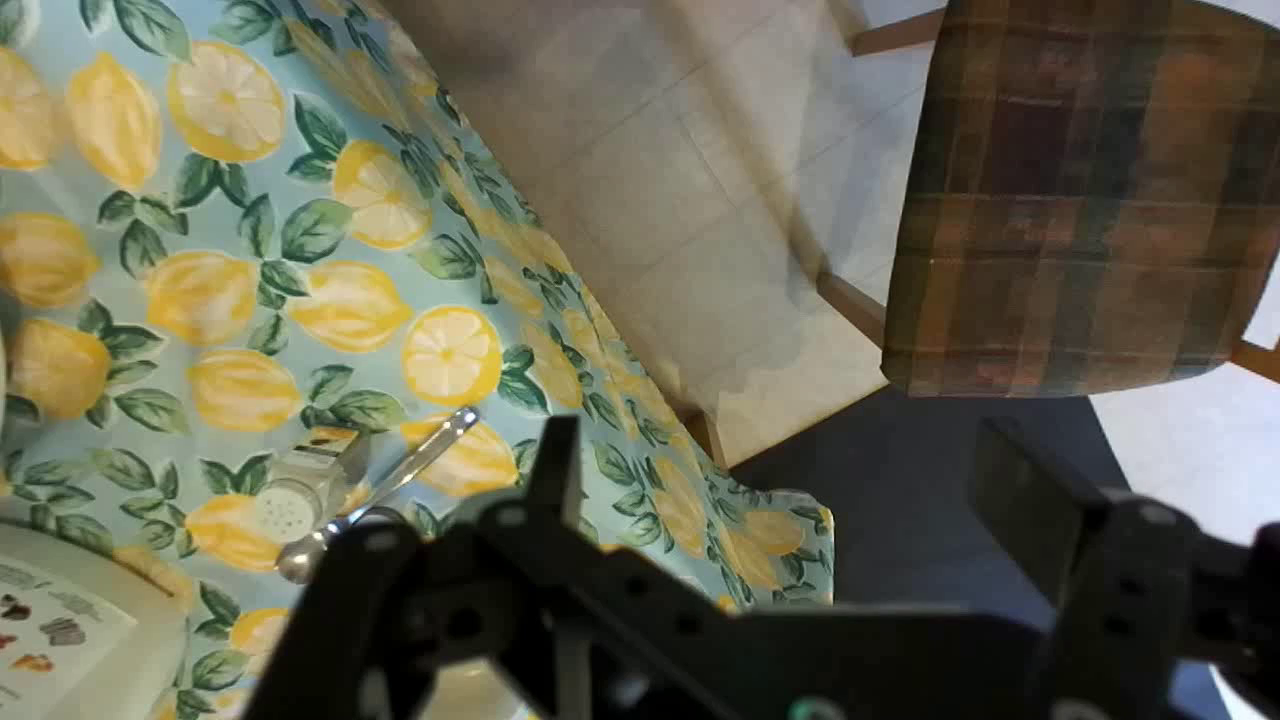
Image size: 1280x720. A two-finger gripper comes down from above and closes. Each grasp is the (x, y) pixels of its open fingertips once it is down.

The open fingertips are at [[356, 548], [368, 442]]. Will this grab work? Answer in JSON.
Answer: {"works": false, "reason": "misses"}

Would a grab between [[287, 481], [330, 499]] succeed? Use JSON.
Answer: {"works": false, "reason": "too_narrow"}

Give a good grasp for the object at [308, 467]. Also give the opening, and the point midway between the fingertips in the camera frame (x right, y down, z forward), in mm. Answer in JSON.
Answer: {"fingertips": [[255, 471], [361, 509]], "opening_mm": 72, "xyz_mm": [-223, 87, 492]}

